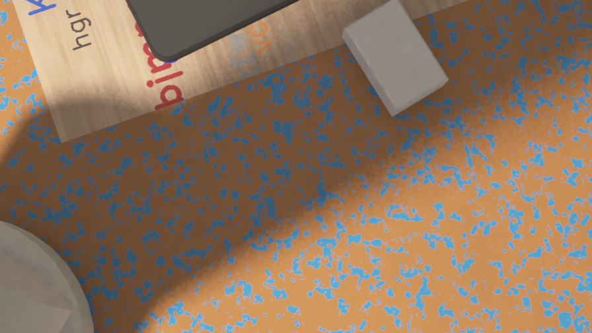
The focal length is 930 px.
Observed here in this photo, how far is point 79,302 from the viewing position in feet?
1.584

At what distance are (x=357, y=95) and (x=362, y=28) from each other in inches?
1.56

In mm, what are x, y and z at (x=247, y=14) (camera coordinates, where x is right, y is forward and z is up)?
(-27, 519, 85)

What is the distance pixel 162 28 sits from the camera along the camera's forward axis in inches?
20.35

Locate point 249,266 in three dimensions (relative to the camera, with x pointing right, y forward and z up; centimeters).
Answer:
(-2.6, 51.2, -5.5)

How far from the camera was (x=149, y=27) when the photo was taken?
517 millimetres

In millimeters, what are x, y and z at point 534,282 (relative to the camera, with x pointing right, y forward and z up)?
(132, 516, -64)

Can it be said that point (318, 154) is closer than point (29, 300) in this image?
No

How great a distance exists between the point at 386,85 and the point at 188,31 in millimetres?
114

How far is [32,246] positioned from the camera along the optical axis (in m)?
0.477

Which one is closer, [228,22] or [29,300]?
[29,300]

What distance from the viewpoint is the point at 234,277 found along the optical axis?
1.677ft

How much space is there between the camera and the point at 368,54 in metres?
0.505

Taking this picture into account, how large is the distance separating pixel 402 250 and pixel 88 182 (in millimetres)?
177

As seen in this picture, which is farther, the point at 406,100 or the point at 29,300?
the point at 406,100

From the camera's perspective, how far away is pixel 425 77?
0.504 metres

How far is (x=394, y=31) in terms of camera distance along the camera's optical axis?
0.506m

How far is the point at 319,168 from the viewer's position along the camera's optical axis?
1.704 feet

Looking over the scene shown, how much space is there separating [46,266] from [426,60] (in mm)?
228

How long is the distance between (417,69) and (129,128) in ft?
0.533
